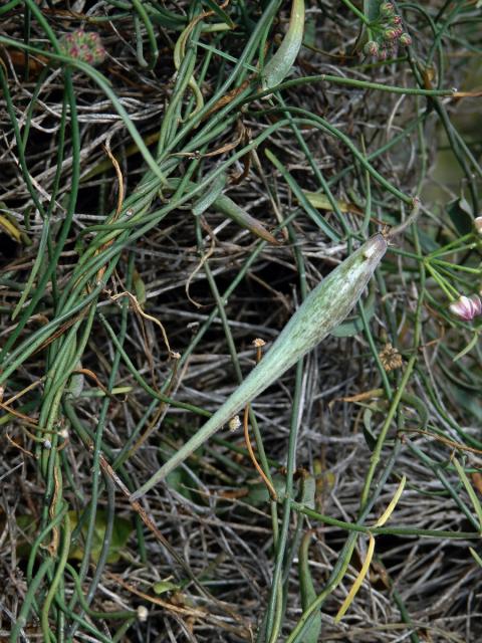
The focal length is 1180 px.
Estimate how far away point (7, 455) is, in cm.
37.4
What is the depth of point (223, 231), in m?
0.40
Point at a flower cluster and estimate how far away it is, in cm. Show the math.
Pixel: (83, 46)
Edges: (60, 39), (104, 53)
Size in the image = sqrt((104 - 60)**2 + (53 - 39)**2) = 46 px
Actual size ~ 1.2 cm
Depth = focal length * actual size / size in the image = 1180 * 1.2 / 46 = 30.8 cm
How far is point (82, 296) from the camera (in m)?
0.33
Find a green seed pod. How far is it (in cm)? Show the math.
Pixel: (291, 343)
Edges: (133, 499), (386, 240)
Size in the image = sqrt((386 - 133)**2 + (499 - 240)**2) = 362 px
Actual size ~ 9.8 cm
Depth = focal length * actual size / size in the image = 1180 * 9.8 / 362 = 31.9 cm
